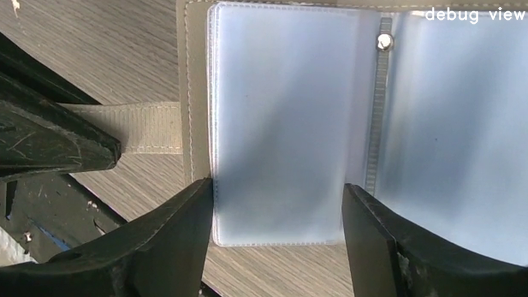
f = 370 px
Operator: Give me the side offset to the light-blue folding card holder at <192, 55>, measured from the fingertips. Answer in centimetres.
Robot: left: 3.1 cm
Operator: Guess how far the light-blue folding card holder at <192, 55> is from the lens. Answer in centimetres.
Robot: 13.9 cm
